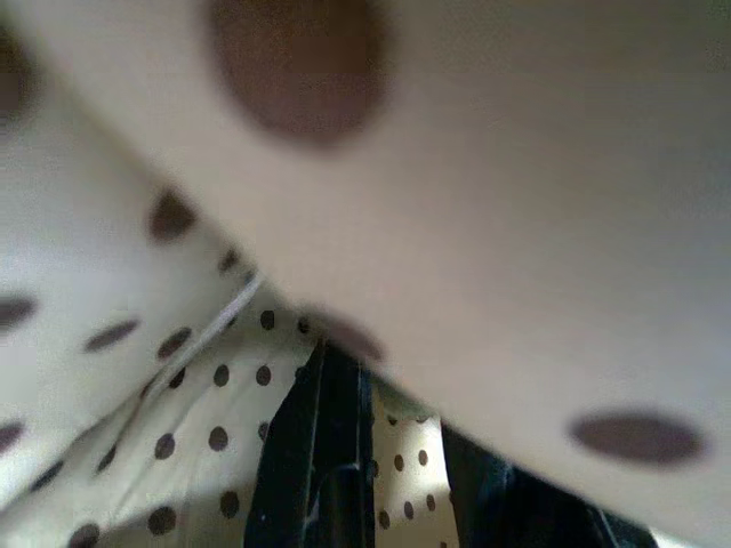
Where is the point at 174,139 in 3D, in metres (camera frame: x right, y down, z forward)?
(-0.028, -0.020, 0.067)

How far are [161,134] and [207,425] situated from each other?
0.171ft

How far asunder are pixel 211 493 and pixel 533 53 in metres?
0.081

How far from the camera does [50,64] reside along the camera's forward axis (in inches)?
2.38

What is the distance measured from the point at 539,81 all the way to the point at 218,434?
8.2cm

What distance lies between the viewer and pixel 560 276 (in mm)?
54

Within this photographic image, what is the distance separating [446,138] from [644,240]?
0.082 feet

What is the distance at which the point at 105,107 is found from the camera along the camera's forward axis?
0.215 feet

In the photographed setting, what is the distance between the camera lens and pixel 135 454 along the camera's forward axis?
72 mm

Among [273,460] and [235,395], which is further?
[235,395]

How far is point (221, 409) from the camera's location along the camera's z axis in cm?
8.7

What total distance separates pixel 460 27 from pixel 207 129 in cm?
3.7

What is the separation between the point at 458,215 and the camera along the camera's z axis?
5.4cm

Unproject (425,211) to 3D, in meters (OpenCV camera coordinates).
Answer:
(0.008, -0.008, 0.056)

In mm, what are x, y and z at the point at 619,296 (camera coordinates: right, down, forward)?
(31, 3, 53)

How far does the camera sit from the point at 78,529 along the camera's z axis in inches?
2.53

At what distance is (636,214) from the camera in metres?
0.049

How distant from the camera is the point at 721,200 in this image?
0.153 ft

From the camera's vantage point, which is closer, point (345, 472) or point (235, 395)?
point (345, 472)
